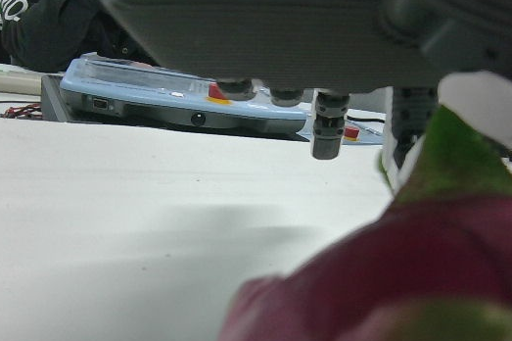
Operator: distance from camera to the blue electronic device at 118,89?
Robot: 50.1 cm
